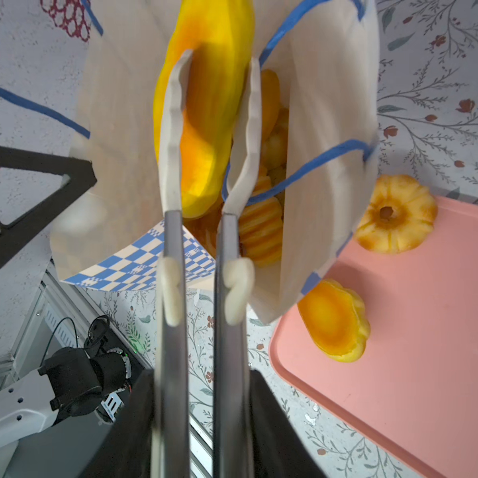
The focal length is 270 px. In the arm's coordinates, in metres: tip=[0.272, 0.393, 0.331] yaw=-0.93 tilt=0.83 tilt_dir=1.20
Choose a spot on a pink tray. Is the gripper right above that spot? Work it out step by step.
Pink tray: pixel (464, 389)
Where the gripper would land: (199, 385)
Offset right in the image: about 0.137 m
Offset up in the image: about -0.064 m
Image right, in the arm's axes = (cos(yaw), sin(yaw)) = (cos(-0.93), sin(-0.93)) = (0.598, -0.802)
Image up, in the arm's axes = (-sin(yaw), cos(yaw)) = (0.802, 0.598)
Move = offset right * image right + offset up * image up = 0.137 * (0.598, -0.802) + (-0.064) * (0.802, 0.598) = (0.031, -0.148) m
Target = tip + move = (0.272, 0.393) + (0.031, -0.148) = (0.303, 0.245) m
Length of the move = sqrt(0.031^2 + (-0.148)^2) = 0.151 m
Lined up (within 0.02 m)? 0.151 >= 0.02, so no
